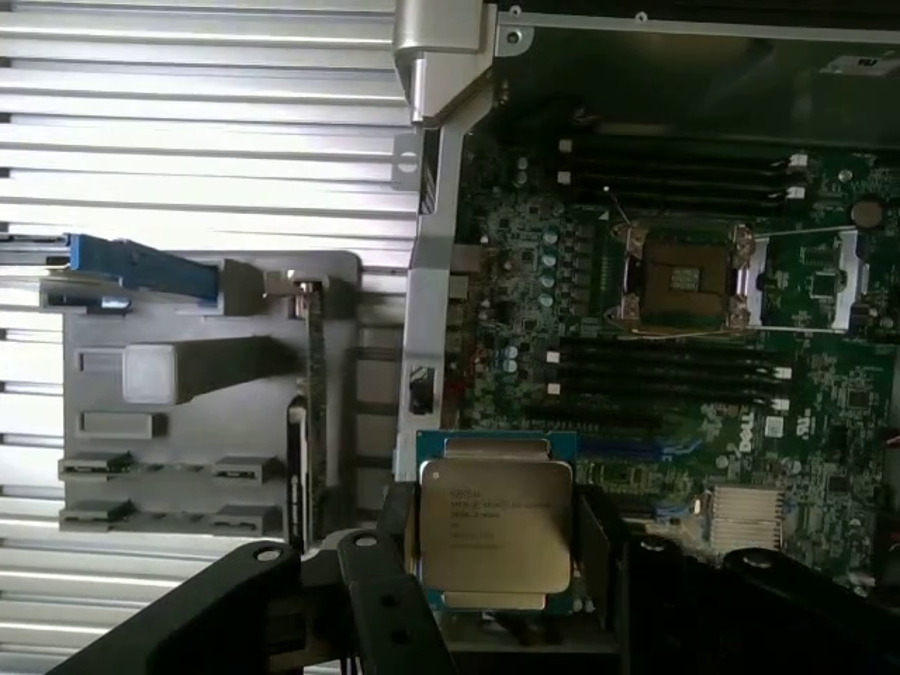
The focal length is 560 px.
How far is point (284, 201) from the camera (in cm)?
40.1
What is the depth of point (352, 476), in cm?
39.8
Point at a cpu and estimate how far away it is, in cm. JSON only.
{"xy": [495, 525], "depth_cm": 14.4}
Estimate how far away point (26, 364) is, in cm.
41.4
